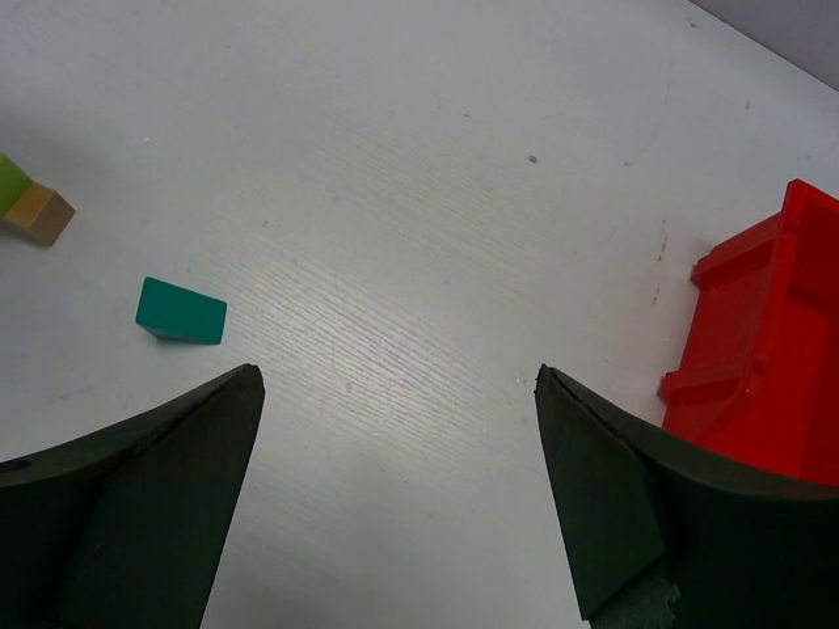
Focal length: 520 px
Prompt: Nudge the tan base block near x=39, y=212 a little rightward in the picture: are the teal block near x=176, y=313 and the tan base block near x=39, y=212 then closer together or further apart?
(1) closer together
(2) further apart
Response: (1) closer together

Prompt: Starting a slow downward pan at the top of the picture, which would a viewer see before the other: the teal block near x=176, y=313 or the lime-green block near x=16, y=182?
(1) the lime-green block
(2) the teal block
Response: (1) the lime-green block

Prompt: Panning a tight window horizontally from the tan base block near x=39, y=212 toward the teal block near x=176, y=313: is that a pan to the left or right?
(1) left
(2) right
Response: (2) right

Prompt: With scissors working down from the picture's top, which of the lime-green block near x=16, y=182 or the teal block near x=176, y=313 do they reach first?
(1) the teal block
(2) the lime-green block
Response: (2) the lime-green block

